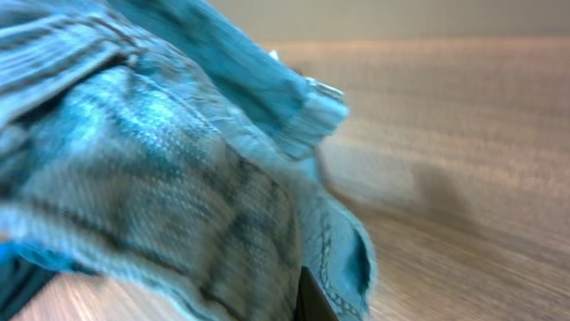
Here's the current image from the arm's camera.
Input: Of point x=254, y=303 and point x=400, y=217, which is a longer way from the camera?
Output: point x=400, y=217
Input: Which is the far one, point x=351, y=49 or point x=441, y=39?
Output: point x=351, y=49
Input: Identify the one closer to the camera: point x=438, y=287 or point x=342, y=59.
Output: point x=438, y=287
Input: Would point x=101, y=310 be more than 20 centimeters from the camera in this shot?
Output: Yes.
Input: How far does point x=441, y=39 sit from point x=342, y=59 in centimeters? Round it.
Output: 13
